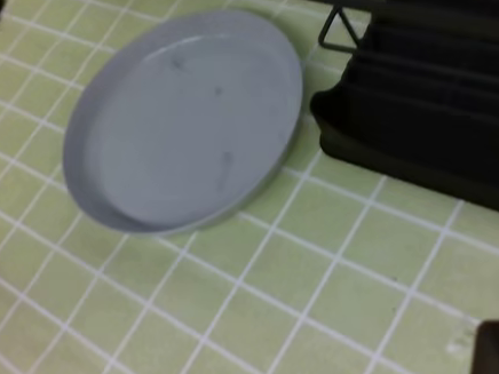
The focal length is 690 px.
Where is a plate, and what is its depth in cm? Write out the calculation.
Location: (188, 119)
Endpoints: (92, 217), (279, 30)
Size in the image = sqrt((279 - 92)**2 + (217 - 30)**2) = 264 px
Real size ~ 18.6 cm
Depth = focal length * real size / size in the image = 690 * 18.6 / 264 = 48.6 cm
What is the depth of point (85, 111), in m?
0.528
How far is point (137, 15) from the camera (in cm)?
57.0
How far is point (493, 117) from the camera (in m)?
0.392
